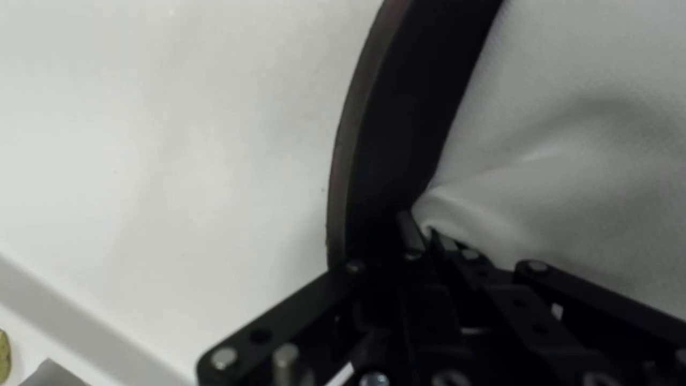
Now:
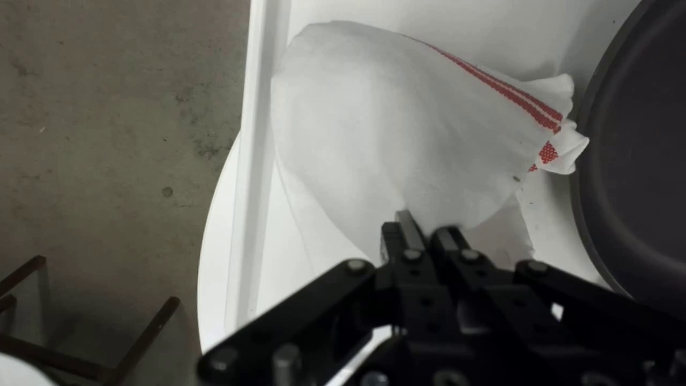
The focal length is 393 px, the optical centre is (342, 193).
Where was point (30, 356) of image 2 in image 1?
out of view
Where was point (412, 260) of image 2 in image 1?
on the gripper
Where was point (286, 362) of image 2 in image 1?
on the gripper
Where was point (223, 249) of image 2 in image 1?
out of view
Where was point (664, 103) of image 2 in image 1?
out of view
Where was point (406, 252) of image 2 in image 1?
on the gripper
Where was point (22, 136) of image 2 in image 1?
out of view
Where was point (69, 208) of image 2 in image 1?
out of view
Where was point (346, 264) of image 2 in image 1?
on the gripper
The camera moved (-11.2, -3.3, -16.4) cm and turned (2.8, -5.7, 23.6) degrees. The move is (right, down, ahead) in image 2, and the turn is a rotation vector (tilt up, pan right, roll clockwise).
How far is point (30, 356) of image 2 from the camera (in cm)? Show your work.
Same point in image 1: out of view, so can't triangulate
Estimated depth: about 110.2 cm
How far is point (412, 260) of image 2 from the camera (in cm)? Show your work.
Same point in image 1: it moves with the camera, so can't triangulate
Estimated depth: about 12.6 cm
